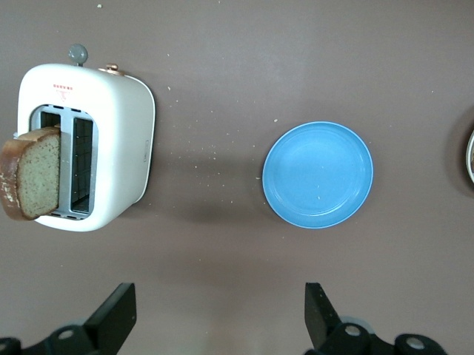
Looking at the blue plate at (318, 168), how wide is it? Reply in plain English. 19.7 centimeters or so.
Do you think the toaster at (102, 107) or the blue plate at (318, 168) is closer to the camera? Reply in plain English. The toaster is closest.
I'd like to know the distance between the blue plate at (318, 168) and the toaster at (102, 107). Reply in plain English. They're about 36.7 centimeters apart.
